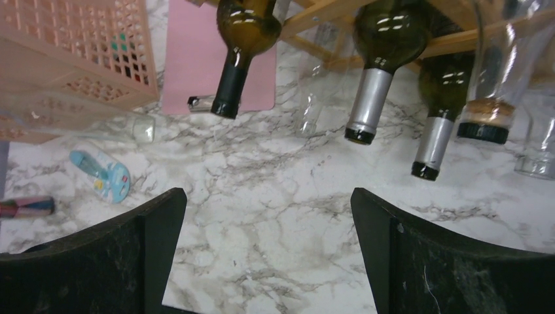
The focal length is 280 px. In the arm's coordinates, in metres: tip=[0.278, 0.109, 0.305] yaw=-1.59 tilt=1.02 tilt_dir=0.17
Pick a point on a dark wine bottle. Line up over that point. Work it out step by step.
Dark wine bottle: at (446, 71)
Where the gripper would land: (334, 193)
Offset right in the picture ~ 0.135 m
Offset up in the picture ~ 0.128 m
Picture right, in the arm's axes = (cos(yaw), sin(yaw)) = (cos(-1.59), sin(-1.59)) = (-0.019, -1.000)
Picture up, in the arm's axes = (-sin(yaw), cos(yaw)) = (1.000, -0.019)
Move = offset right * picture right + offset up * picture up = 0.135 * (-0.019, -1.000) + 0.128 * (1.000, -0.019) = (0.125, -0.137) m
New position = tip + move = (0.278, 0.109) + (0.125, -0.137) = (0.403, -0.028) m
Distance to move = sqrt(0.125**2 + (-0.137)**2) = 0.185 m
Lined up already (within 0.02 m)? 0.185 >= 0.02, so no
